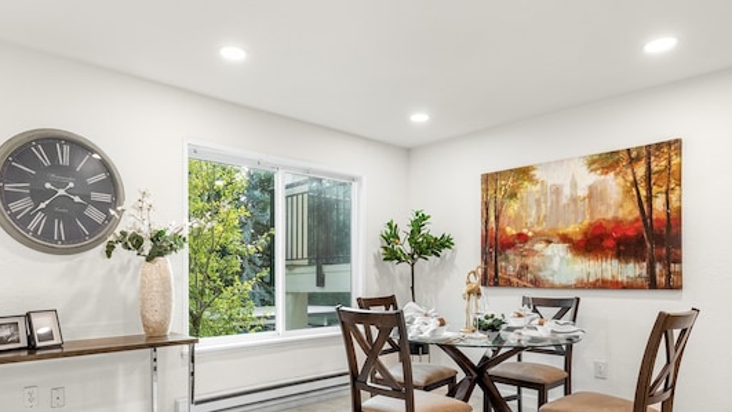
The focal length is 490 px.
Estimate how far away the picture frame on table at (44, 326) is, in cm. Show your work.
Endpoints: (43, 309), (47, 348)
Physical span ≈ 22.6 cm
Span in pixels = √((47 − 43)² + (348 − 309)²) = 39 px
Depth = focal length × physical span / span in pixels = 490 × 22.6 / 39 = 283.9 cm
